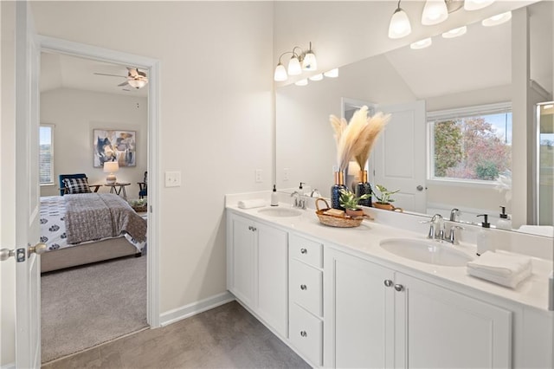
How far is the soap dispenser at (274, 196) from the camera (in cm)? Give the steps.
Edge pixels: (274, 184), (274, 206)
Real size ≈ 19.9 cm
Apparent size = 206 − 184 = 22 px
Focal length ≈ 290 px
Distance from the camera = focal length × real size ÷ apparent size = 290 × 19.9 ÷ 22 = 262.3 cm
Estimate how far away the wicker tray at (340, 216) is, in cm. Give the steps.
Edge pixels: (315, 203), (360, 225)
Real size ≈ 31.8 cm
Apparent size = √((360 − 315)² + (225 − 203)²) = 50 px
Distance from the camera = focal length × real size ÷ apparent size = 290 × 31.8 ÷ 50 = 184.4 cm
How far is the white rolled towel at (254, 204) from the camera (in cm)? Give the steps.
Edge pixels: (237, 205), (267, 202)
Real size ≈ 26.4 cm
Apparent size = √((267 − 237)² + (205 − 202)²) = 30 px
Distance from the camera = focal length × real size ÷ apparent size = 290 × 26.4 ÷ 30 = 255.2 cm
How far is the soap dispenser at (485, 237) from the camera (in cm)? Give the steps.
Edge pixels: (484, 213), (484, 252)
Real size ≈ 18.0 cm
Apparent size = 252 − 213 = 39 px
Distance from the camera = focal length × real size ÷ apparent size = 290 × 18.0 ÷ 39 = 133.8 cm
